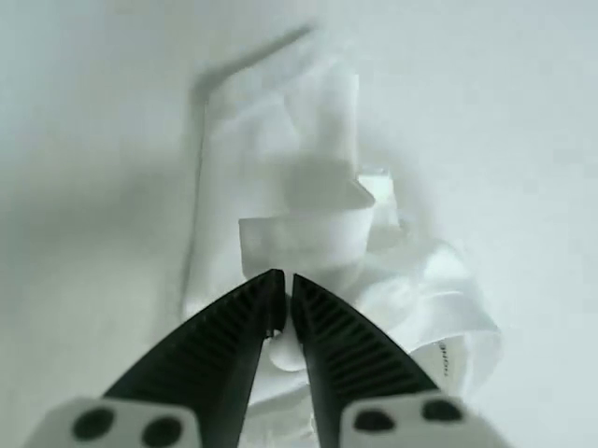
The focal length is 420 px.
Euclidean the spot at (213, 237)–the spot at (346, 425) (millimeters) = 127
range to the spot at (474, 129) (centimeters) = 20.9
